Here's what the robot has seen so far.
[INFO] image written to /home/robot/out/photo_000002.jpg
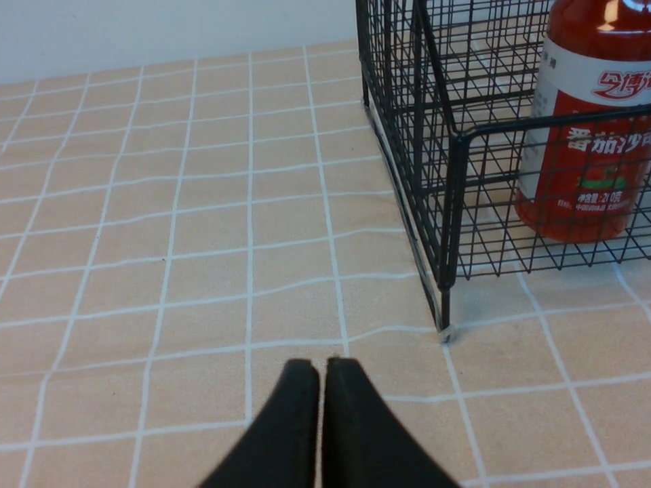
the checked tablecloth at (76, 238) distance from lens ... 37 cm
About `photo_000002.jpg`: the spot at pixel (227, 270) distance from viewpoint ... 34 cm
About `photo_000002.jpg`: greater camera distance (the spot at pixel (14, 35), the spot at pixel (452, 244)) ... The spot at pixel (14, 35)
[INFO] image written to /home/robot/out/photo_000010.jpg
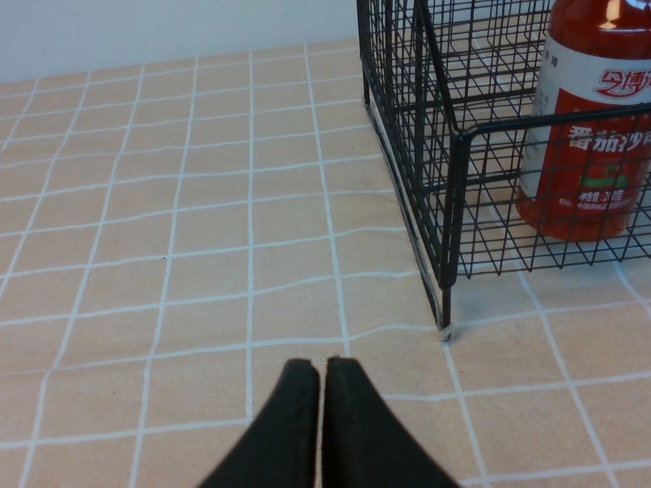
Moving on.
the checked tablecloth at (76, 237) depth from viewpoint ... 37 cm
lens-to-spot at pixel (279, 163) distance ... 42 cm
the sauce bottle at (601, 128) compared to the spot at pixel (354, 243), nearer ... The sauce bottle at (601, 128)
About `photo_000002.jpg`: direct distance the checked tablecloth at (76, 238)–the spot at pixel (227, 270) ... 11 cm
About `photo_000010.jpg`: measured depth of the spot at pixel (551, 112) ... 25 cm
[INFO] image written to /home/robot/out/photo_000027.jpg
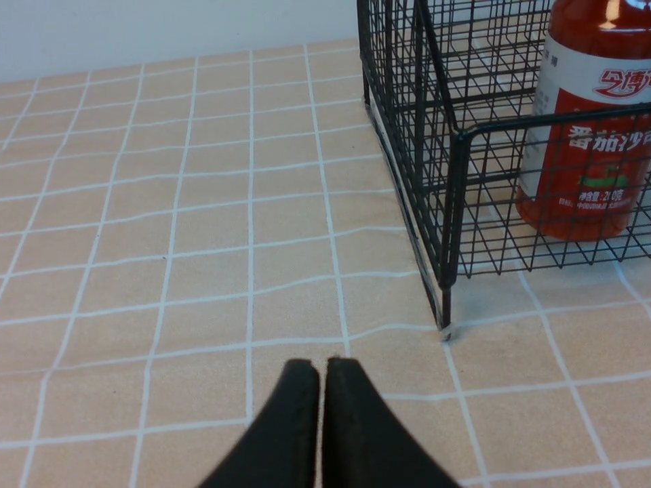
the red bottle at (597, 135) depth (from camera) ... 24 cm
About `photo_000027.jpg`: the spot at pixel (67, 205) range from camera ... 40 cm
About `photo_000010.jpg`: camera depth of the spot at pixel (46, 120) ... 49 cm
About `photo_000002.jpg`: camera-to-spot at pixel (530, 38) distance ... 53 cm
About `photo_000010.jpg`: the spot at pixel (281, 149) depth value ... 43 cm
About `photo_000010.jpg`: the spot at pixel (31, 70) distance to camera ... 55 cm
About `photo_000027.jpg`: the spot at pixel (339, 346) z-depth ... 29 cm
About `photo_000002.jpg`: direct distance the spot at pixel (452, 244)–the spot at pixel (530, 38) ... 35 cm
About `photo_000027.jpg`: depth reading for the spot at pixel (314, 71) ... 51 cm
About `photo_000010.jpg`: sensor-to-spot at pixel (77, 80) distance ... 54 cm
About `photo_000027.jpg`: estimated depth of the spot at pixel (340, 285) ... 32 cm
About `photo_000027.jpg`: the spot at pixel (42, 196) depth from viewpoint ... 41 cm
